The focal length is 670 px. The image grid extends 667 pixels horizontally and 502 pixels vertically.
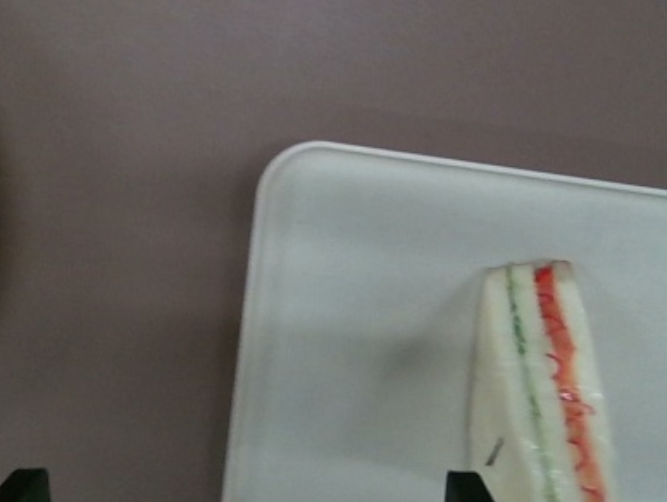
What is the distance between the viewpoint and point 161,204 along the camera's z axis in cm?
37.5

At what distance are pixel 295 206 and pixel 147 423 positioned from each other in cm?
16.7

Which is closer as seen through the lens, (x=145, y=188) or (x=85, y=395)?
(x=145, y=188)

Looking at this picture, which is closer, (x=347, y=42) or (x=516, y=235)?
(x=347, y=42)

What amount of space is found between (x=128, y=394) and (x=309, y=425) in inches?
4.46

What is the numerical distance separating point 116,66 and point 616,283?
0.303 m

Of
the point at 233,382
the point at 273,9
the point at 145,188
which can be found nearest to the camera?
the point at 273,9

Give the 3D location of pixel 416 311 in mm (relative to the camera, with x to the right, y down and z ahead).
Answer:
(48, 35, 391)

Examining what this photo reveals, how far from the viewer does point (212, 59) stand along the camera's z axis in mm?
355

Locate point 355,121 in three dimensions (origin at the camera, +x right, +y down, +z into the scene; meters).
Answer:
(0.012, -0.070, 0.364)

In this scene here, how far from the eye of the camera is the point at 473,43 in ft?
1.162

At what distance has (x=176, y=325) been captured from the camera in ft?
1.291

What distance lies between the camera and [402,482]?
420mm

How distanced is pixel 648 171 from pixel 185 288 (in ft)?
0.875

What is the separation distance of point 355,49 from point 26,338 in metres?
0.257

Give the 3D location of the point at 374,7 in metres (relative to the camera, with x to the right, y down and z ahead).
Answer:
(0.021, -0.126, 0.349)

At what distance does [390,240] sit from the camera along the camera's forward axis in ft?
1.247

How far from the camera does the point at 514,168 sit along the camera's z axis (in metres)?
0.370

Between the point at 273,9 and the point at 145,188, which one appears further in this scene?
the point at 145,188

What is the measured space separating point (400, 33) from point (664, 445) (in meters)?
0.293

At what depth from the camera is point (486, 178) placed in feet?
1.218

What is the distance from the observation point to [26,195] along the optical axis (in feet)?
1.220

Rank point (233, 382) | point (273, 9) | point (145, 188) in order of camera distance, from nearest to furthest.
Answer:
1. point (273, 9)
2. point (145, 188)
3. point (233, 382)
